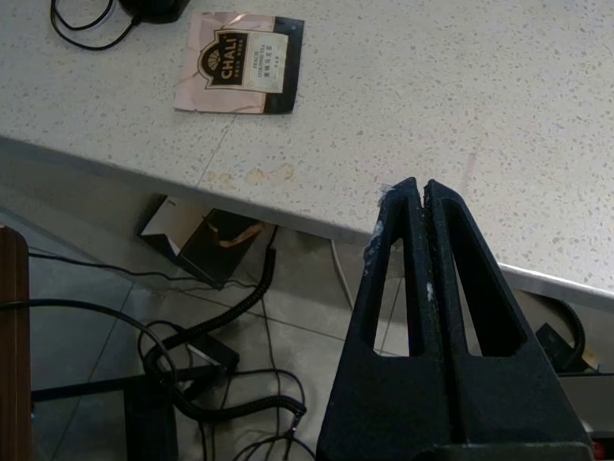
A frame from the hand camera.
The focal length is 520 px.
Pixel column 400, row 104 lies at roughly 15.2 inches from the camera.
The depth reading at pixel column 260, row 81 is 15.8 inches.
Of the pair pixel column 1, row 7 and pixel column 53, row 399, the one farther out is pixel column 53, row 399.
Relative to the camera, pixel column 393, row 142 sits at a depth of 14.8 inches.
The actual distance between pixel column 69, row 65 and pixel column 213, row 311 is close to 34.4 inches.
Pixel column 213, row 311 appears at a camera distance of 49.1 inches.
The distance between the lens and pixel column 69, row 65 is 17.1 inches.
